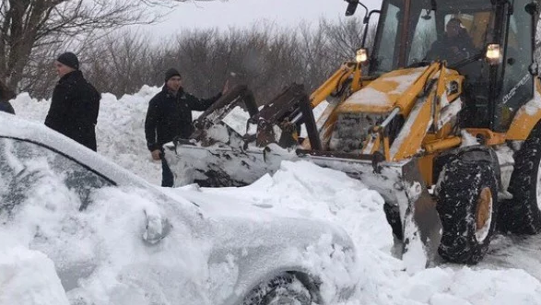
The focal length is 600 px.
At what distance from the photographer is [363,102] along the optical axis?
5.82m

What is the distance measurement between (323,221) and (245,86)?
8.66 ft

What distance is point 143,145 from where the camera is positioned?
11010 mm

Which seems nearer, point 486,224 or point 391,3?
point 486,224

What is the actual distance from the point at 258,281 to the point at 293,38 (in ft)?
105

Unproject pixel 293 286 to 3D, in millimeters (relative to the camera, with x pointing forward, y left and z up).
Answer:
(3288, -127, -736)

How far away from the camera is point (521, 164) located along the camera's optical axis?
6553 mm

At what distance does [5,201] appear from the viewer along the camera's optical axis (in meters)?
2.25

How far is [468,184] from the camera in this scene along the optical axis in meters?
5.29

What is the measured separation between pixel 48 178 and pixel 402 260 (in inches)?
125

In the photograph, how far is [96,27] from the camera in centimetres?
1235

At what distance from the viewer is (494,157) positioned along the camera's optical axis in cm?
586

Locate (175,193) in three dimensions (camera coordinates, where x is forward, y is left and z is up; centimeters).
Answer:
(316, 50, -21)

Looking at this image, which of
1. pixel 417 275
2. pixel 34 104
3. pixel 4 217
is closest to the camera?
pixel 4 217

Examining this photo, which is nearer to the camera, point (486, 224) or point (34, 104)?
point (486, 224)

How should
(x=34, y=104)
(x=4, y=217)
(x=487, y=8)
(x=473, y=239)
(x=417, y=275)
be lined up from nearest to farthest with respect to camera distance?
(x=4, y=217) < (x=417, y=275) < (x=473, y=239) < (x=487, y=8) < (x=34, y=104)

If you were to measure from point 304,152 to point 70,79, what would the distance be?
2.39 m

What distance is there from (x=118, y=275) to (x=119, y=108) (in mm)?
9720

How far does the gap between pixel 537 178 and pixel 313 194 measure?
3174mm

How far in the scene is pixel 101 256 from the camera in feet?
7.94

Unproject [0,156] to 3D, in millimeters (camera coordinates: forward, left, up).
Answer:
(2282, 1032, -14)

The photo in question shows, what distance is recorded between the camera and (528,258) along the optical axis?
5862 mm

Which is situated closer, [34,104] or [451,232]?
[451,232]
